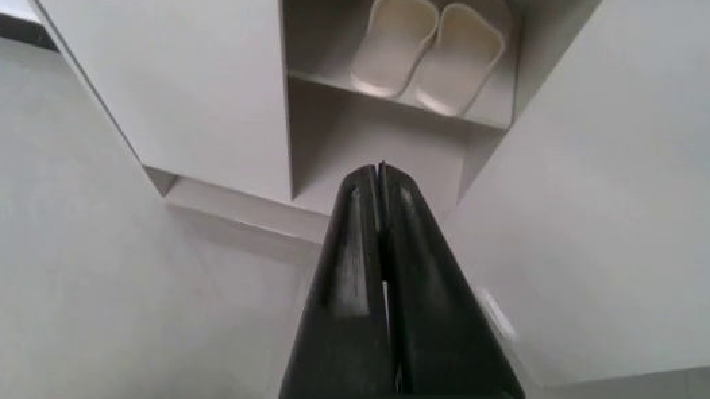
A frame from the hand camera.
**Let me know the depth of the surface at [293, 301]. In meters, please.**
roughly 0.747m

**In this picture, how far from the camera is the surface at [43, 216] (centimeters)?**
roughly 79.5cm

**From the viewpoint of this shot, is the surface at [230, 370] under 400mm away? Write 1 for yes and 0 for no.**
0

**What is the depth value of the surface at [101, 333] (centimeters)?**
roughly 70.9cm

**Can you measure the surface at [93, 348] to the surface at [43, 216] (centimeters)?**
roughly 27.5cm

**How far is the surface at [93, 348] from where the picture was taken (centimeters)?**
roughly 70.7cm

